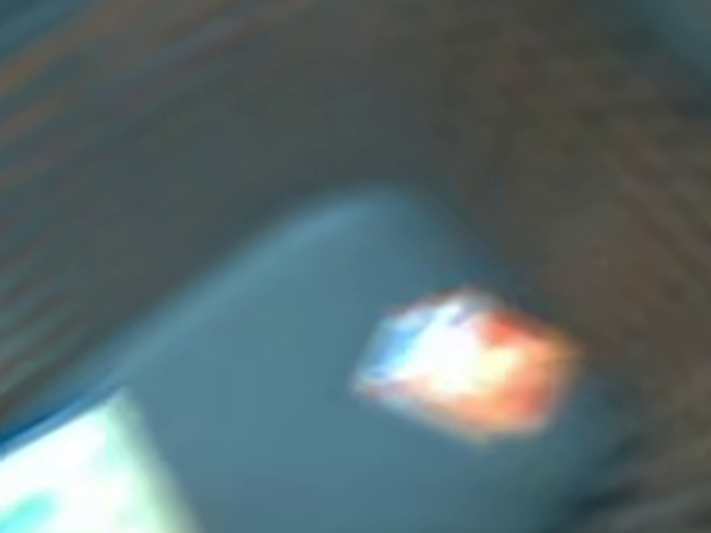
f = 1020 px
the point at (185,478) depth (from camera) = 52.1 cm
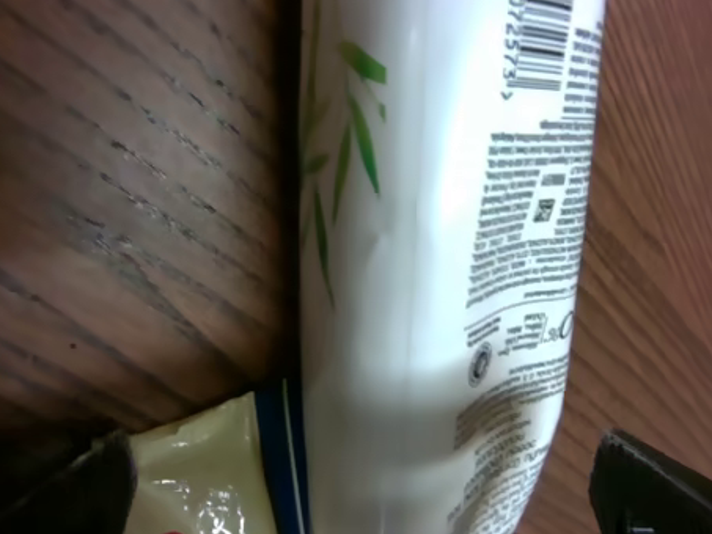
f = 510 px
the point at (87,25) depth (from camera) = 8.5 cm
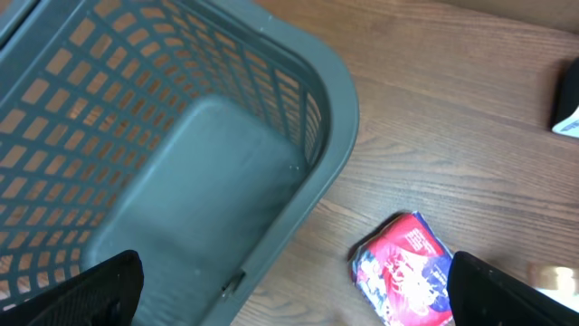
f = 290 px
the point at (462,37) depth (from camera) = 47.7 cm
